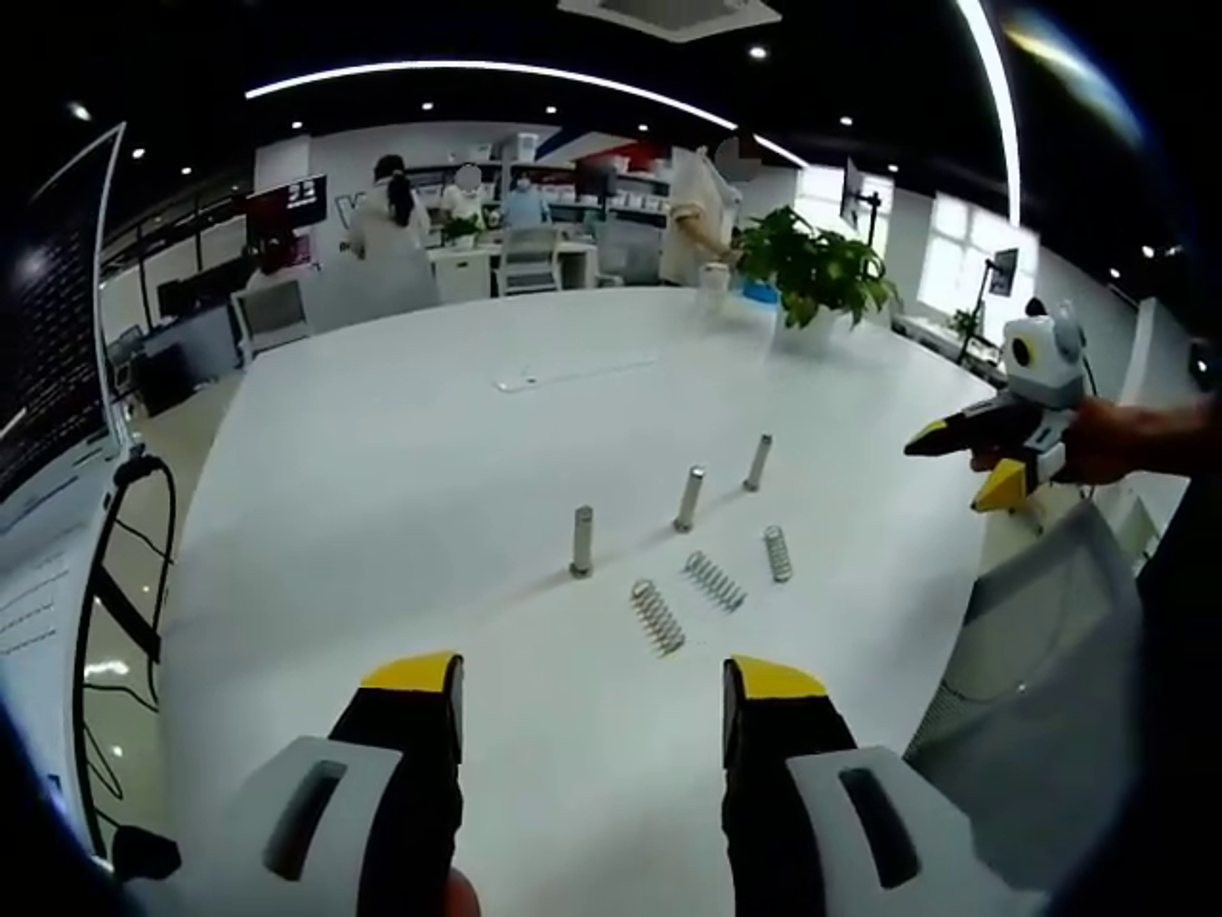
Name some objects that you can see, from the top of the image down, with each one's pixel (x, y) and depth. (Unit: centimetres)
black monitor: [852, 182]; 135.5 cm
green potted plant: [459, 232]; 289.4 cm
gray chair: [629, 253]; 244.5 cm
white desk: [577, 260]; 288.4 cm
gray chair: [529, 262]; 272.6 cm
green potted plant: [820, 277]; 68.3 cm
gray chair: [348, 291]; 94.0 cm
white desk: [598, 499]; 35.8 cm
metal pin: [684, 518]; 32.5 cm
metal spring: [774, 539]; 31.9 cm
metal pin: [581, 566]; 28.0 cm
metal spring: [718, 585]; 28.5 cm
metal spring: [646, 598]; 27.3 cm

